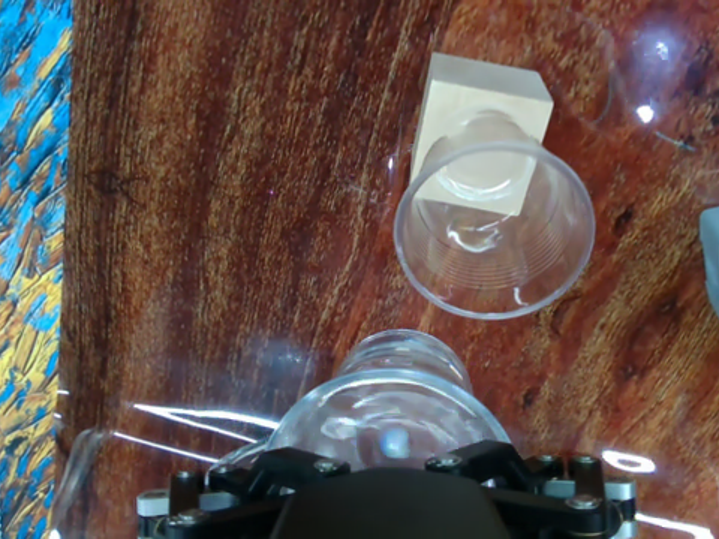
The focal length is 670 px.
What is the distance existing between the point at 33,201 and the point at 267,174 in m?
0.156

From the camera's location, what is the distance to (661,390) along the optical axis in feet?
1.535

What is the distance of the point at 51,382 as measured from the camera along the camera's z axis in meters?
0.528

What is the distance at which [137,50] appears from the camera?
392 millimetres

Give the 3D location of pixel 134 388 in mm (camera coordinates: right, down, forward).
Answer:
(-170, 90, 522)

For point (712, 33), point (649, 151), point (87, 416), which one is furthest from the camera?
point (87, 416)

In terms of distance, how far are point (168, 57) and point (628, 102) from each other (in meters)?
0.260

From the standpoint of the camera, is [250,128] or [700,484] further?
[700,484]

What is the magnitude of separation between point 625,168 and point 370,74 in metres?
0.158

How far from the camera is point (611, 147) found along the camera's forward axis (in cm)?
38.7

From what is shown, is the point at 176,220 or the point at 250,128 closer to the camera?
the point at 250,128

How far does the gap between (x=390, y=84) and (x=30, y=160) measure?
23.1cm

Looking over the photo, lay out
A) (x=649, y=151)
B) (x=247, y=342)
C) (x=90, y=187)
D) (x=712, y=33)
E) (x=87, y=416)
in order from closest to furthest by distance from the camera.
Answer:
(x=712, y=33) → (x=649, y=151) → (x=90, y=187) → (x=247, y=342) → (x=87, y=416)

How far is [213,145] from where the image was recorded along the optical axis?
0.416m

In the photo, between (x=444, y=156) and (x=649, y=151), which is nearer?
(x=444, y=156)

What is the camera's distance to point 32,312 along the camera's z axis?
497 mm

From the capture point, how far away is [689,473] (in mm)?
506

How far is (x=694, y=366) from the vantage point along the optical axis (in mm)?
455

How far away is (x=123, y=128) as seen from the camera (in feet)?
1.367

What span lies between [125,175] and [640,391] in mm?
376

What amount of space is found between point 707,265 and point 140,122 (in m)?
0.355

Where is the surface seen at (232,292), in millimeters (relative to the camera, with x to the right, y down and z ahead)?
(-86, 16, 467)

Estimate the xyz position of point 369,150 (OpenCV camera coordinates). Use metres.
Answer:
(0.006, -0.071, 0.405)
